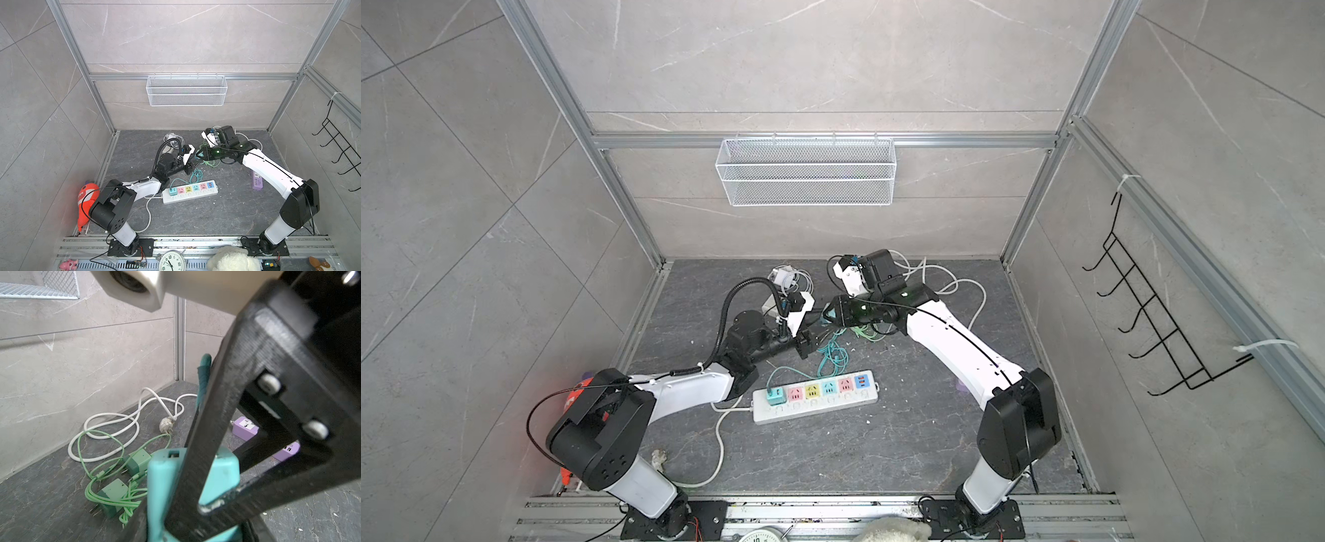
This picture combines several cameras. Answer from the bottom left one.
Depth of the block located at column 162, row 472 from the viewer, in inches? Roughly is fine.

About 3 in.

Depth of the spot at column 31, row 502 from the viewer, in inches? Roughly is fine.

About 13 in.

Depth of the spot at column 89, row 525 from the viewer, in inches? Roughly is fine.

About 12 in.

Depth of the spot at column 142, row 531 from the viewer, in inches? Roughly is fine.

About 3 in.

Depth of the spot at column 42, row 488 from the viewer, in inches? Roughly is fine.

About 14 in.

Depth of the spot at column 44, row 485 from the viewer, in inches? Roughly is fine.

About 14 in.

